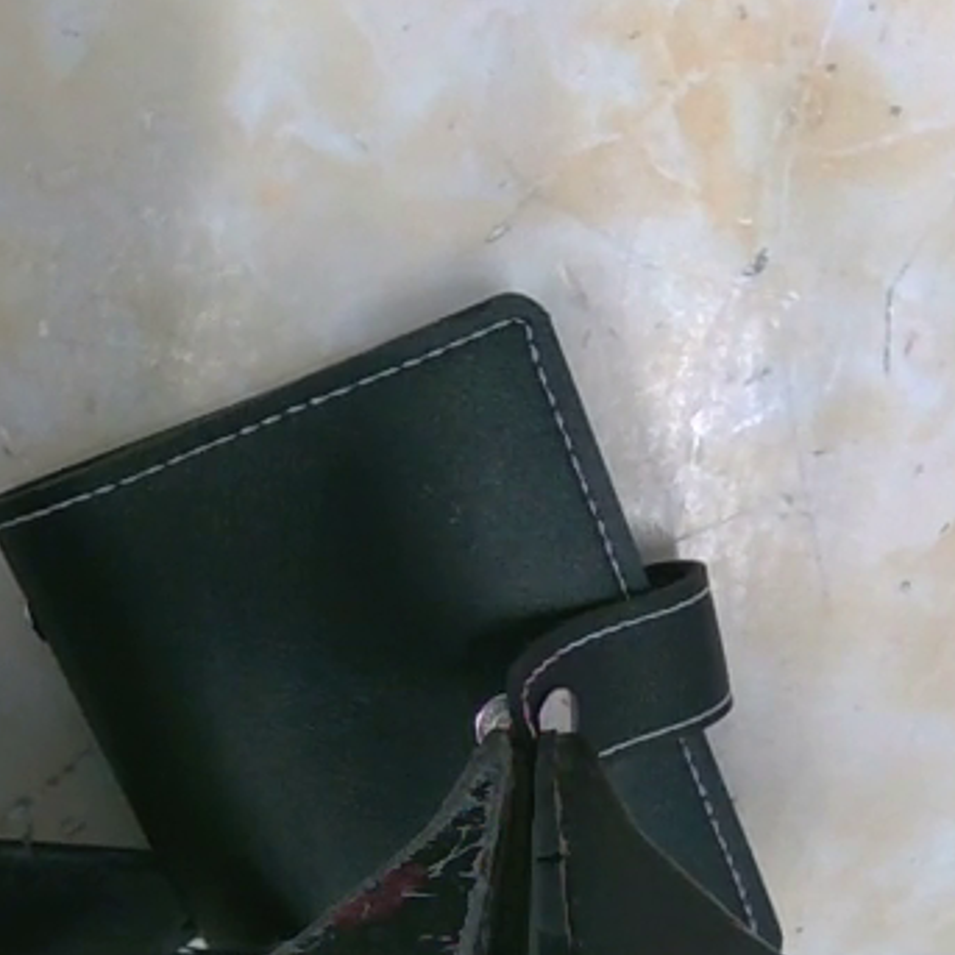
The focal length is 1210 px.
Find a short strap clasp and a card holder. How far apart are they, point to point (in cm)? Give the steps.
Short strap clasp: pixel (633, 658), depth ~ 16.3 cm
Card holder: pixel (313, 666), depth ~ 16.2 cm
Gap across the image ~ 4.3 cm
Depth gap = 16.3 - 16.2 = 0.1 cm
Straight-line distance = sqrt(gap across the image**2 + depth gap**2) = sqrt(4.3**2 + 0.1**2) = 4.3 cm
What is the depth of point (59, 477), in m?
0.16
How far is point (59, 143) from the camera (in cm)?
15.1
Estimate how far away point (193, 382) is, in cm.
16.2
